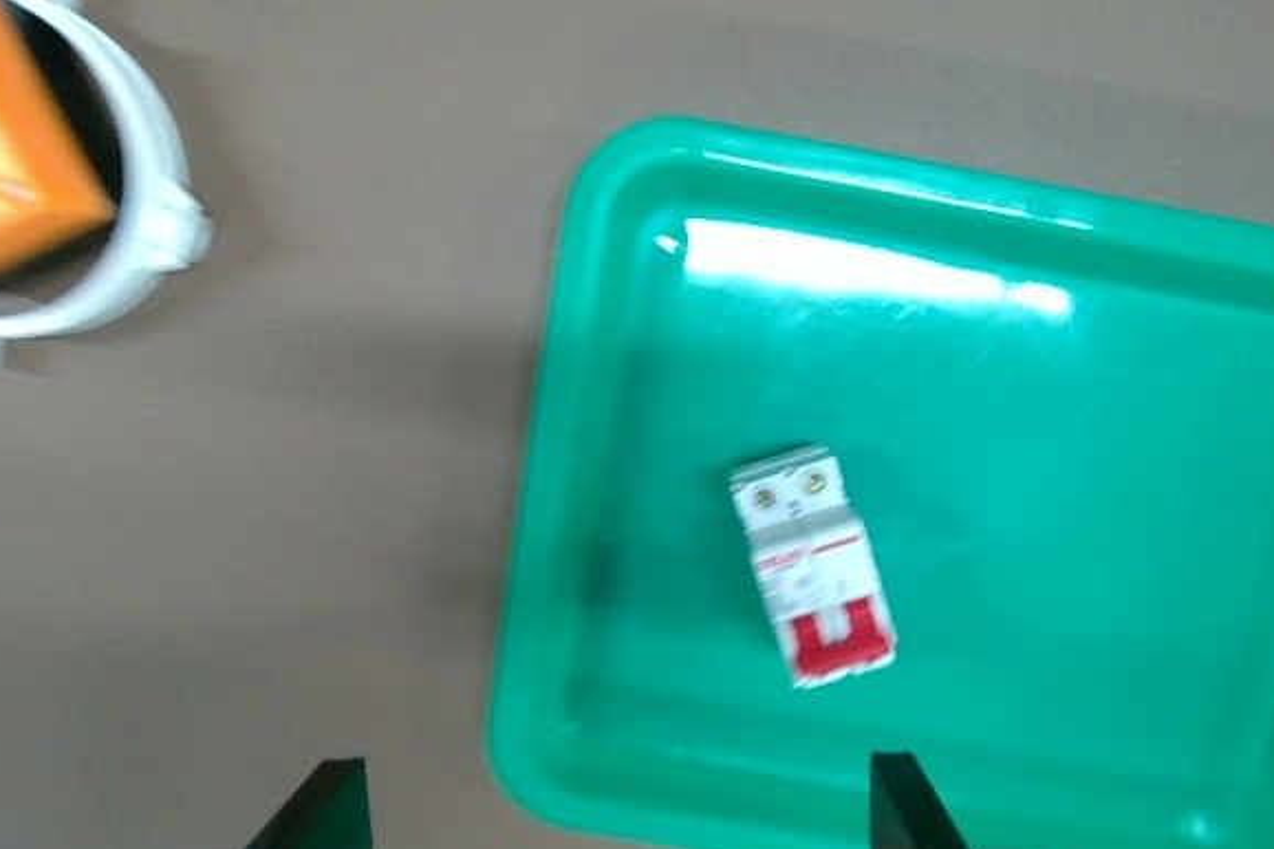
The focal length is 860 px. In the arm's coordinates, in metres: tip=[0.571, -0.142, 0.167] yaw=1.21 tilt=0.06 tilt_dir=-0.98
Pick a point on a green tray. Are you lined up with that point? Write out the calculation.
Green tray: at (1094, 406)
Going straight down, the gripper lands at: (659, 538)
Offset right in the image ≈ 0.165 m
Offset up in the image ≈ 0.049 m
Image right, in the arm's axes = (cos(yaw), sin(yaw)) = (cos(1.21), sin(1.21)) = (0.353, 0.936)
Image up, in the arm's axes = (-sin(yaw), cos(yaw)) = (-0.936, 0.353)
Move = offset right * image right + offset up * image up = 0.165 * (0.353, 0.936) + 0.049 * (-0.936, 0.353) = (0.012, 0.172) m
Goal = tip + move = (0.571, -0.142) + (0.012, 0.172) = (0.583, 0.030) m
Length of the move = sqrt(0.012^2 + 0.172^2) = 0.172 m
Lined up (within 0.02 m)? 0.172 >= 0.02, so no
